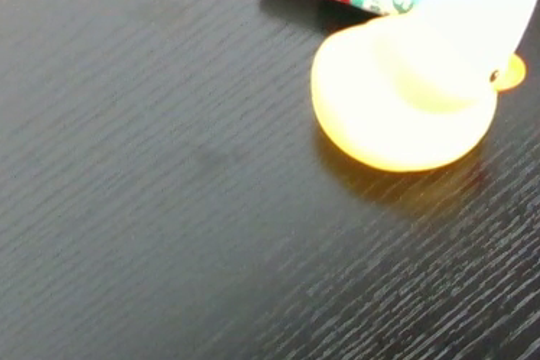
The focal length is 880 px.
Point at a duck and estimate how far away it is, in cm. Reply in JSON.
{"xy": [407, 86], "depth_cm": 21.6}
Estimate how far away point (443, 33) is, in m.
0.21
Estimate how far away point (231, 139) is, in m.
0.25
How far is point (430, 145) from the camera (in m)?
0.22
